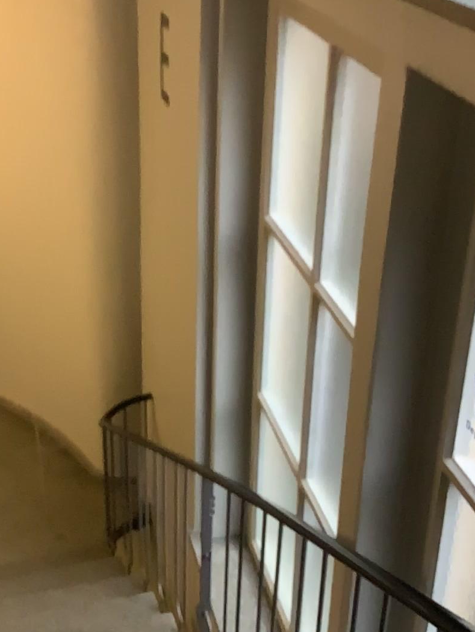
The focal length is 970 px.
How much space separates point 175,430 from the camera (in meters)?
4.96

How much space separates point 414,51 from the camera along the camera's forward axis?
207 centimetres

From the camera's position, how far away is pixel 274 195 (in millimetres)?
3596

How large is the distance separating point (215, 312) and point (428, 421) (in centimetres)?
199

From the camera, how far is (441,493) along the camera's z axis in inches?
101

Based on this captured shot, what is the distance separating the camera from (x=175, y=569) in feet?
14.1

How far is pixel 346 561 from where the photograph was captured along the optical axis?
2271mm

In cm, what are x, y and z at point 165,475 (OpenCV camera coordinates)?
(-32, 73, 441)

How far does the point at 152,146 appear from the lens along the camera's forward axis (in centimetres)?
463

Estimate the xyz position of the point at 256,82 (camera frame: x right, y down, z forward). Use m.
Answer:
(0.07, -0.89, 3.71)

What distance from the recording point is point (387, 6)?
2.20 metres

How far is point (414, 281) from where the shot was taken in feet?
7.70

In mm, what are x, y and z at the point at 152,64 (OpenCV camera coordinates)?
(-388, -1148, 4414)
